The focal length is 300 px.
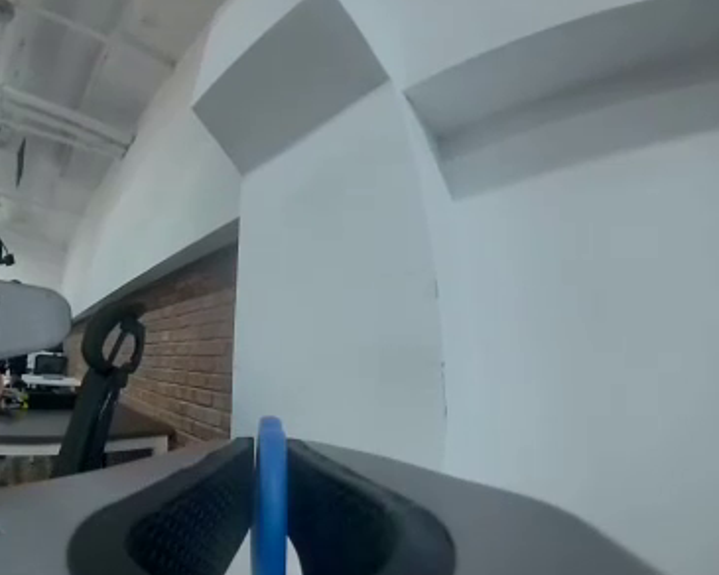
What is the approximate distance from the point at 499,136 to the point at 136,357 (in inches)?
34.55

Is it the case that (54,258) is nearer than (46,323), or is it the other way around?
(46,323)

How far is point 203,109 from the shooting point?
1.819 ft

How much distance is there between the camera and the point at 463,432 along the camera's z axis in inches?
14.96

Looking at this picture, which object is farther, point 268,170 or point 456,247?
point 268,170

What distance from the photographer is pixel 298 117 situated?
0.536 meters

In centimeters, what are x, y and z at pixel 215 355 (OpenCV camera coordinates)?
(-47.4, 23.4, 89.8)

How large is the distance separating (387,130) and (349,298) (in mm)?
269

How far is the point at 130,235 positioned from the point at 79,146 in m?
1.428

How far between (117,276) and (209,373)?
3.389 feet

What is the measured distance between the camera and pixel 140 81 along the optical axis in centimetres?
163.4

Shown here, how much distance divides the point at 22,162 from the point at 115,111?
129.5 cm

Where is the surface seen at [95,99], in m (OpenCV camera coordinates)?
(-2.131, -1.679, 1.620)

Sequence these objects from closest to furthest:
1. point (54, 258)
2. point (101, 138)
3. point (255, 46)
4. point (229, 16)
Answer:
point (255, 46) < point (229, 16) < point (101, 138) < point (54, 258)

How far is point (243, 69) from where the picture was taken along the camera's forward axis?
484 millimetres

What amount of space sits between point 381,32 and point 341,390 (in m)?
0.656

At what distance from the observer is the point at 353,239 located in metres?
0.443

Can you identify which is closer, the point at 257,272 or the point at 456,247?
the point at 456,247

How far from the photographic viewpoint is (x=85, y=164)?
2247mm

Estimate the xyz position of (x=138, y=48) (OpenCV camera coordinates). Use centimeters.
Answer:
(-143.7, -175.8, 137.3)

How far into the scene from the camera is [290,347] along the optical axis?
467 mm

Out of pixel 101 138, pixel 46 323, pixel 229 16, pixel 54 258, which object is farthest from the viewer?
pixel 54 258

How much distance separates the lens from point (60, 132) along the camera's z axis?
1469 mm
